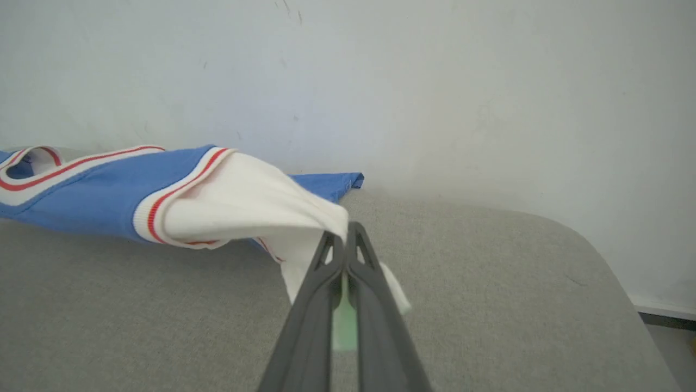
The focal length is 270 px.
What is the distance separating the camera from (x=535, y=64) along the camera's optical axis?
0.345 metres

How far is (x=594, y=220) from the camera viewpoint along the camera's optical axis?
474mm

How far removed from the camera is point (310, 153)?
0.496m

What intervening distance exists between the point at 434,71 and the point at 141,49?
472mm

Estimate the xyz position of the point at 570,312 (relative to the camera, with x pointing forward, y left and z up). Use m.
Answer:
(0.252, -0.219, -0.114)

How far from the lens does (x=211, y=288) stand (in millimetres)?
247

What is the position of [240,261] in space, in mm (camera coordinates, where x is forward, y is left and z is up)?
(272, 108, -68)

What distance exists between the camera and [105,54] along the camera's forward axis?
17.54 inches

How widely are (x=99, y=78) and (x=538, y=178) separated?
2.656 feet

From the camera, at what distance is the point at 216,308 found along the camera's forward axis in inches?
9.12

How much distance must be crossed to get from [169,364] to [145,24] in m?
0.479

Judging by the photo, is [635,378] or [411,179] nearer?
[635,378]

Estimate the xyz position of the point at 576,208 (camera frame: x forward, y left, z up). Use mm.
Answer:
(466, -414, -23)

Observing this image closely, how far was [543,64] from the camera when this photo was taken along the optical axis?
34.3 cm

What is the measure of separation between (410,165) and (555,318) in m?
0.296

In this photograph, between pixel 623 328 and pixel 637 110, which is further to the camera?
pixel 637 110

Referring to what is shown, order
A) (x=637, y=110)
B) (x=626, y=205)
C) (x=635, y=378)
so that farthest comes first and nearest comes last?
(x=626, y=205) > (x=637, y=110) > (x=635, y=378)

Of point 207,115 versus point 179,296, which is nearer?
point 179,296

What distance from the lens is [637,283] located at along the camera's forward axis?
549 mm

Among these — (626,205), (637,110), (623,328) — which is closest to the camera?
(623,328)

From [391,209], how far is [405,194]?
0.537 feet

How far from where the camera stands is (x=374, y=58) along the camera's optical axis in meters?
0.377

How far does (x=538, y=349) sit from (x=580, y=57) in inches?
14.04
